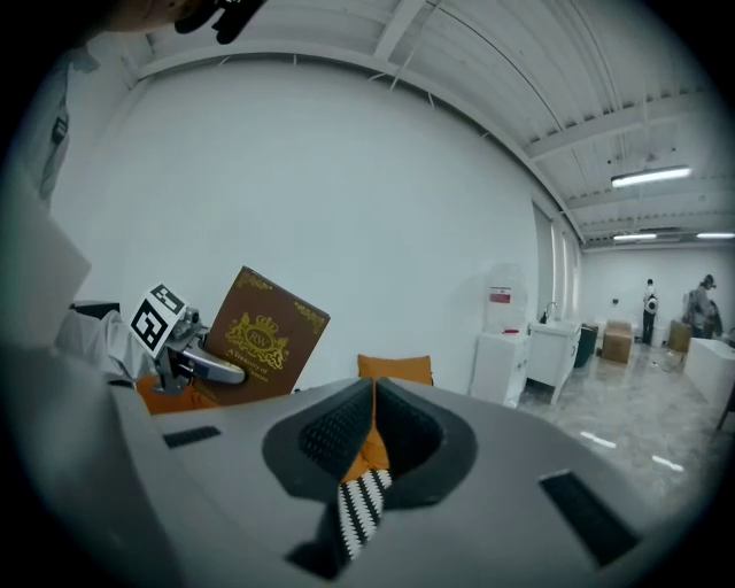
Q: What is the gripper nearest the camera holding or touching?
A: A black-and-white patterned strip attached to something orange
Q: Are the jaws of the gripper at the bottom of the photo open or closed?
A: The gripper's jaws are nearly closed.
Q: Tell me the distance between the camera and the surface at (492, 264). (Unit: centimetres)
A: 118.5
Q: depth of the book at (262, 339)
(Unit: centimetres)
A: 22.9
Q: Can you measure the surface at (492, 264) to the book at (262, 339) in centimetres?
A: 148.9
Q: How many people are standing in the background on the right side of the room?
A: There are two people in the background.
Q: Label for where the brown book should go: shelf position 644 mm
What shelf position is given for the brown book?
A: The shelf position given for the brown book is 644 mm.
